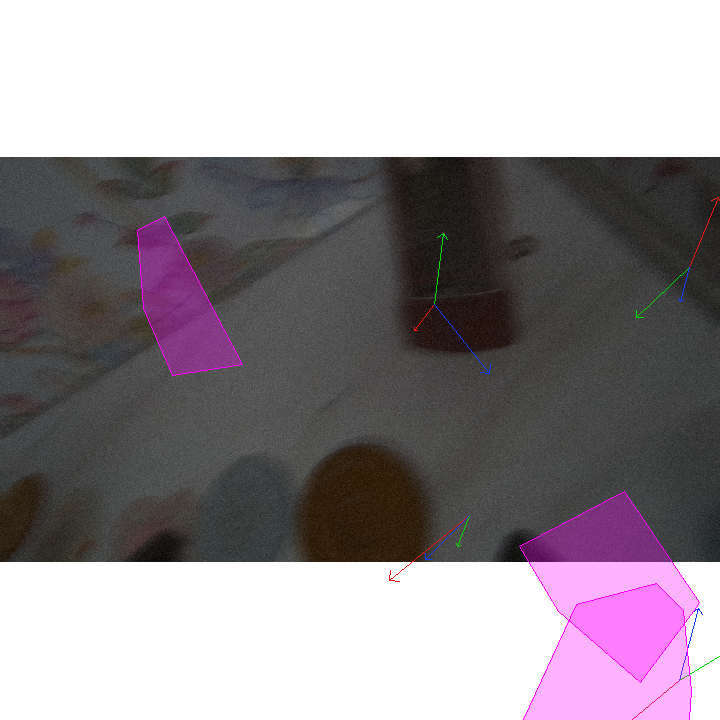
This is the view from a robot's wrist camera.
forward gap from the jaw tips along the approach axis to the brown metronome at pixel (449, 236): 168 millimetres
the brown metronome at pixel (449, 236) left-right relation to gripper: Right
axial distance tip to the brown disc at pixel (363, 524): 117 millimetres
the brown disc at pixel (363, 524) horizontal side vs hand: Right
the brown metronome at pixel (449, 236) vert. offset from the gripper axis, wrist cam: 59 millimetres up
